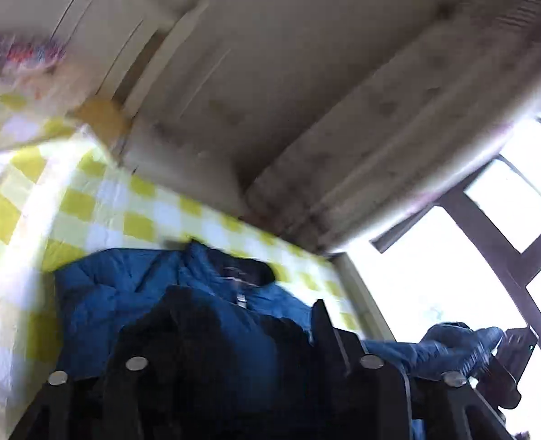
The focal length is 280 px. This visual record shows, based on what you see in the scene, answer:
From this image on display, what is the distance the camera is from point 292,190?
116.8 centimetres

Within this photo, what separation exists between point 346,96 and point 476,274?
101.5cm

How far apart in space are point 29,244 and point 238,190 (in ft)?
3.185

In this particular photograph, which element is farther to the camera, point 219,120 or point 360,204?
point 219,120

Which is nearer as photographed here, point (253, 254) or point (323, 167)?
point (253, 254)

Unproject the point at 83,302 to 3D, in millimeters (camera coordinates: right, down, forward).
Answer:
(-187, 79, 225)

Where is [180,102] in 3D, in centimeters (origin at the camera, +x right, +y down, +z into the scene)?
(-37.9, -50.5, 108.4)

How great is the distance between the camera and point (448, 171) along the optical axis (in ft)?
2.413

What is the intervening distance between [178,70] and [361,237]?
0.949 m

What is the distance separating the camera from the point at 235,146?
1321mm

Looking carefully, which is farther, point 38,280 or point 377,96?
point 377,96

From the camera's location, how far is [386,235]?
1.289m

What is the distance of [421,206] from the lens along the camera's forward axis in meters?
0.796

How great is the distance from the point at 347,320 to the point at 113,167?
68.3cm

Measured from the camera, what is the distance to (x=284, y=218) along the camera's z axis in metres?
1.185

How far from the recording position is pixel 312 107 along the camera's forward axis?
128.7 cm

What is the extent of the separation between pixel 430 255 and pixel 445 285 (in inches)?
6.55

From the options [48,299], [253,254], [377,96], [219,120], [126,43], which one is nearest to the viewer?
[48,299]

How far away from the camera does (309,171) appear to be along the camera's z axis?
1.145m

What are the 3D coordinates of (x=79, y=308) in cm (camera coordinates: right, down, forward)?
(-18.6, 8.3, 21.6)

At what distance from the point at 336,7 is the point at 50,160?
1237 millimetres

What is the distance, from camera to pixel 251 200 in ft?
3.907

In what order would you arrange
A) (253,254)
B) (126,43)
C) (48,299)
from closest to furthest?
(48,299)
(253,254)
(126,43)
